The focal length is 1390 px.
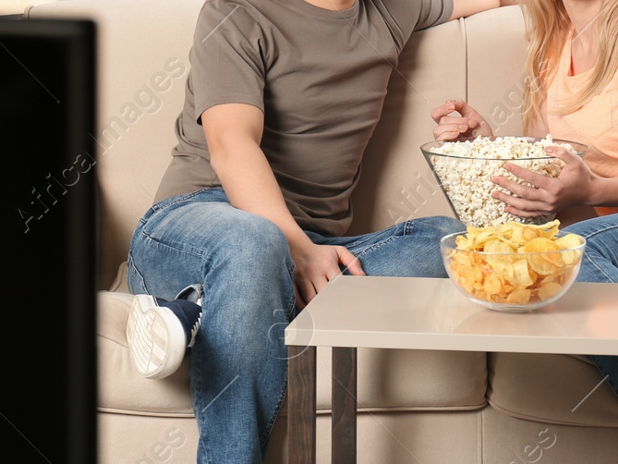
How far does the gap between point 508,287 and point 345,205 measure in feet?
2.40

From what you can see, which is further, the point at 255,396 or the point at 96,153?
the point at 255,396

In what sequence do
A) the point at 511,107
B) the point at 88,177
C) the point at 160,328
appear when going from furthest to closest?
the point at 511,107, the point at 160,328, the point at 88,177

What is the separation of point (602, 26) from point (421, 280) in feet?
2.00

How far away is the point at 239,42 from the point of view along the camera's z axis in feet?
7.39

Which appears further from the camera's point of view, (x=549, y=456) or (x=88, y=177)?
(x=549, y=456)

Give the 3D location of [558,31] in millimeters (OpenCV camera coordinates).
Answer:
(427, -343, 2346)

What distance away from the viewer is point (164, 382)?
2045mm

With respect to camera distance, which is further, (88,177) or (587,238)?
(587,238)

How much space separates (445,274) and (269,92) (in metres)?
0.44

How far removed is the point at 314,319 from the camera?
1669 millimetres

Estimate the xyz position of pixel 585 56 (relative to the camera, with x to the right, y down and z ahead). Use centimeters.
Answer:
(46, -29, 227)

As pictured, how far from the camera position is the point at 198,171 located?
2.30 metres

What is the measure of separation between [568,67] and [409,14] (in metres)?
0.31

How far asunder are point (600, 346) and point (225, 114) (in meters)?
0.84

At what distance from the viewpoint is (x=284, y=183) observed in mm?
2316

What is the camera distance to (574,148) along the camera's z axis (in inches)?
77.2

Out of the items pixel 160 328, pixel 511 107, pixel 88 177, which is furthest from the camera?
pixel 511 107

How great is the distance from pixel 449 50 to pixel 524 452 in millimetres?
767

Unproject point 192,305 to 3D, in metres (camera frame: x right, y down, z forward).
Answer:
(-0.16, 0.10, 1.96)

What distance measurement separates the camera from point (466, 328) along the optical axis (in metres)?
1.61

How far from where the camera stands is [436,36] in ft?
8.11

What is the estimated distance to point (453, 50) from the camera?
247cm
